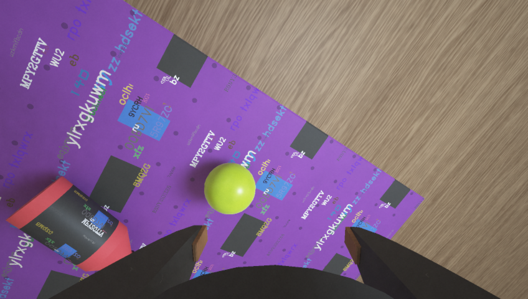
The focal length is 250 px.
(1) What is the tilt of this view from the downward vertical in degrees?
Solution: 24°.
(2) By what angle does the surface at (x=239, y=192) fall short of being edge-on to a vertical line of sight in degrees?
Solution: 67°.
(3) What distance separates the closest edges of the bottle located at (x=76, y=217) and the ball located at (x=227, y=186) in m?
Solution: 0.112 meters.
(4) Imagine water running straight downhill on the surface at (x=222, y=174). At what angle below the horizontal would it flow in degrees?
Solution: 64°.
